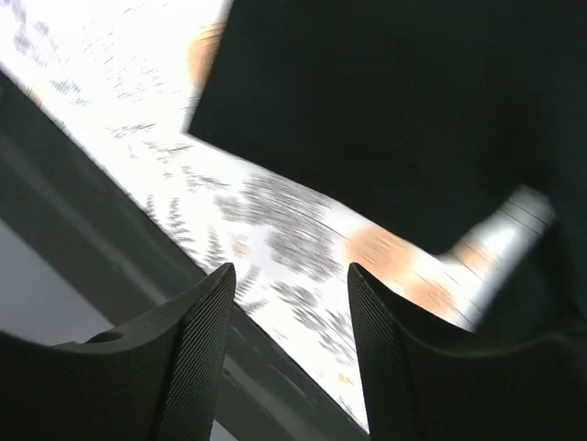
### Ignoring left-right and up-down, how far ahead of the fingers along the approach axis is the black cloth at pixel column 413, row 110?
80 mm from the fingertips.

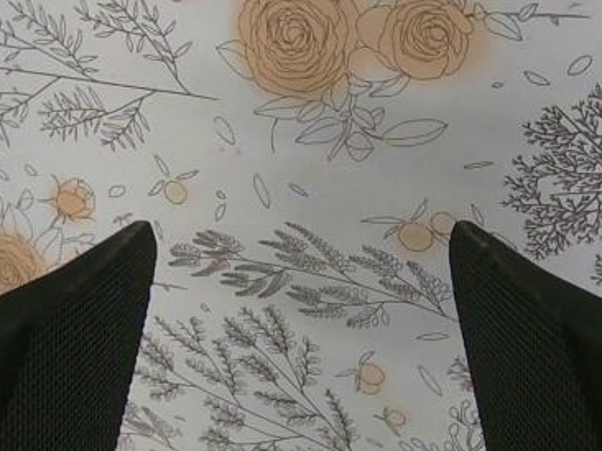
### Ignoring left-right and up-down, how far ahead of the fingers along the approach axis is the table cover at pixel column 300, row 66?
74 mm from the fingertips.

